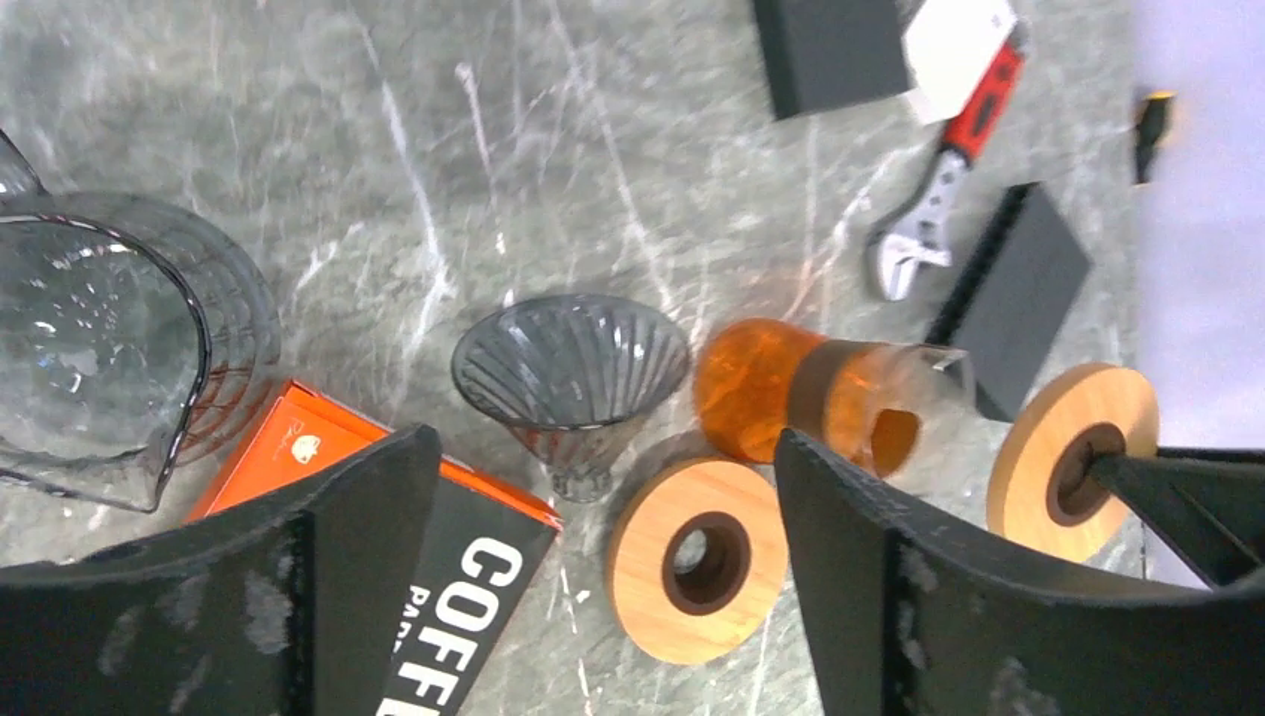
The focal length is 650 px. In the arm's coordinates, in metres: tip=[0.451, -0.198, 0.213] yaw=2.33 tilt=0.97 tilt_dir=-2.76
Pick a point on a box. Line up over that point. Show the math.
Box: at (494, 525)
Where the gripper would land: (436, 389)
Gap right in the picture: about 0.016 m
Gap up in the picture: about -0.058 m
Picture right, in the arm's axes = (cos(yaw), sin(yaw)) = (cos(2.33), sin(2.33)) = (-0.688, 0.725)
Picture up, in the arm's axes = (-sin(yaw), cos(yaw)) = (-0.725, -0.688)
Move = gap right * picture right + gap up * picture up = 0.016 * (-0.688, 0.725) + (-0.058) * (-0.725, -0.688) = (0.031, 0.052) m
Goal = tip + move = (0.451, -0.198) + (0.031, 0.052) = (0.482, -0.146) m
Length of the move = sqrt(0.031^2 + 0.052^2) = 0.061 m
Lined up before moving (within 0.02 m)? 0.061 >= 0.02, so no
